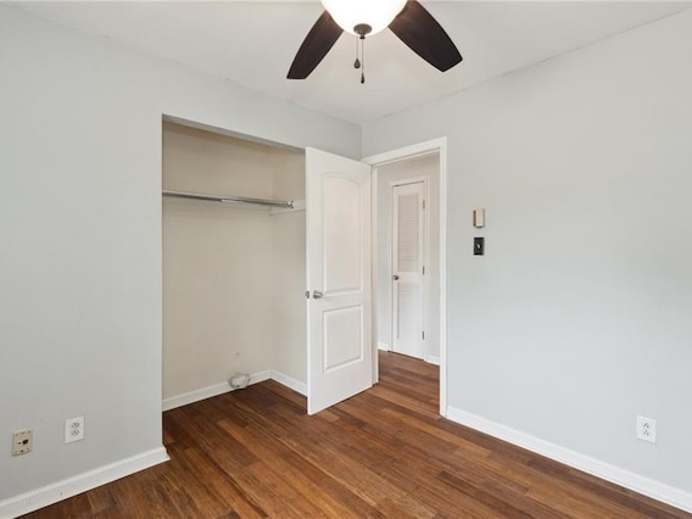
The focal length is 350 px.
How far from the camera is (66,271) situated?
5.95 ft

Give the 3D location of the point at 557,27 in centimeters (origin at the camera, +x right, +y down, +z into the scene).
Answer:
(112, -123, 185)

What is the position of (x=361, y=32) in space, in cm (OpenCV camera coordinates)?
(6, -85, 131)

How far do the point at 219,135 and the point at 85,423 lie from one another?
2380mm

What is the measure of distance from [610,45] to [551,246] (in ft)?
3.77

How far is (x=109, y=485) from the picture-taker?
1895 millimetres

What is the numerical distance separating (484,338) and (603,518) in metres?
1.09

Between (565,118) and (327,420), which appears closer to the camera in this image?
(565,118)

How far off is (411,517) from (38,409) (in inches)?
76.0

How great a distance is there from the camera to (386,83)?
96.3 inches

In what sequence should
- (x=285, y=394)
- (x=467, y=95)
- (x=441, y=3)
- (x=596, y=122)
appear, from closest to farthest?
1. (x=441, y=3)
2. (x=596, y=122)
3. (x=467, y=95)
4. (x=285, y=394)

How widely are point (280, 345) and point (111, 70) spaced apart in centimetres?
252

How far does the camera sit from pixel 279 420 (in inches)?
104

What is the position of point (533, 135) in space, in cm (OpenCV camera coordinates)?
(120, -80, 224)

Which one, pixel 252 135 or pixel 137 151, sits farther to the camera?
pixel 252 135

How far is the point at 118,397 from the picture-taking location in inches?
77.8

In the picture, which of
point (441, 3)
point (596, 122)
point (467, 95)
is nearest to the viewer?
point (441, 3)

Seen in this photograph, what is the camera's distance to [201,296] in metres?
3.04

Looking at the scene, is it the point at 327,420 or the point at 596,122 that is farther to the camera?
the point at 327,420

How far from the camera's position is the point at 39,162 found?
1743mm

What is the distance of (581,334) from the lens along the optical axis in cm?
206

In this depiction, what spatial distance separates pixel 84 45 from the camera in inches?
73.6

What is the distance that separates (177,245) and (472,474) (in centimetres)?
268
